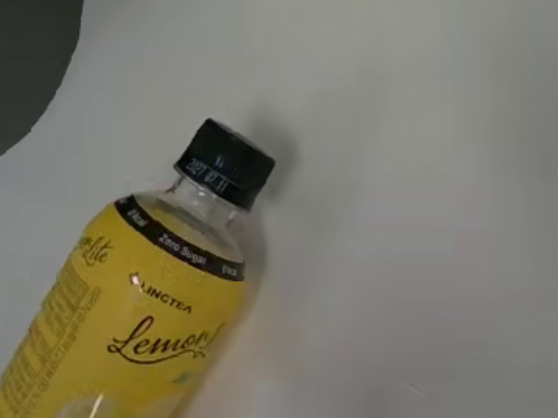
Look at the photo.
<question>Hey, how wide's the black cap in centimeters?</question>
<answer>2.1 centimeters</answer>
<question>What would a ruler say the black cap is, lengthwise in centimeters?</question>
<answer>2.9 centimeters</answer>
